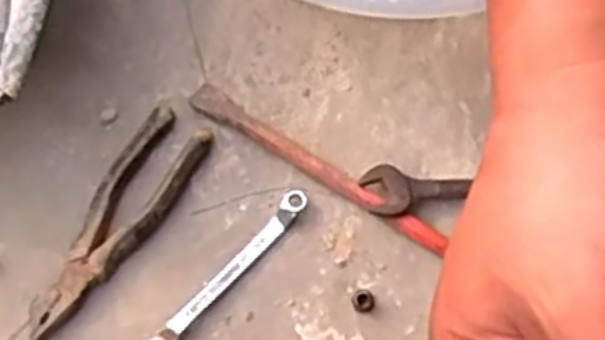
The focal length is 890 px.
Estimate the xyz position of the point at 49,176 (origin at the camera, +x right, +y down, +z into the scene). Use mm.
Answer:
(-169, 4, 604)

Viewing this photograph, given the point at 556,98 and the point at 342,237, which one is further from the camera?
the point at 342,237

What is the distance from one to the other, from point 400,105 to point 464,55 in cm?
5.7

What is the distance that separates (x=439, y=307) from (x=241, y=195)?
335 millimetres

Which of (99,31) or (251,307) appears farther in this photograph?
(99,31)

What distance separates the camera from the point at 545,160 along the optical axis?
0.806 ft

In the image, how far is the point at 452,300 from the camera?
25.8cm

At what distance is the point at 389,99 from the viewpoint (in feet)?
1.994

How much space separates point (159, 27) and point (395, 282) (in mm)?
243

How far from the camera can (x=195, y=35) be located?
62.2cm

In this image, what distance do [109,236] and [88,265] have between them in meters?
0.022

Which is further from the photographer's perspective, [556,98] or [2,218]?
[2,218]

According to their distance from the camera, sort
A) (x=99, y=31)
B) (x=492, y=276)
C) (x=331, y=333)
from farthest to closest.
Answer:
(x=99, y=31), (x=331, y=333), (x=492, y=276)

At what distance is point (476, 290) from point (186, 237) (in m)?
0.358

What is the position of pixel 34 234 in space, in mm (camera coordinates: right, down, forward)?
(-176, 42, 596)

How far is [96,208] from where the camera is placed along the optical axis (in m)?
0.582

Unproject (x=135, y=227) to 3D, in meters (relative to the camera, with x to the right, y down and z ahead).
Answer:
(-0.107, 0.037, 0.579)

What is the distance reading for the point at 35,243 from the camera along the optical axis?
0.594m

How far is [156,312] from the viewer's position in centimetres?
57.7

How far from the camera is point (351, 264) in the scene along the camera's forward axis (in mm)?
575

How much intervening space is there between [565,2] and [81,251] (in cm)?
40.1

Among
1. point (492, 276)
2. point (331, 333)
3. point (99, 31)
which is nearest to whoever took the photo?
point (492, 276)

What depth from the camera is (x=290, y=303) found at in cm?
57.5
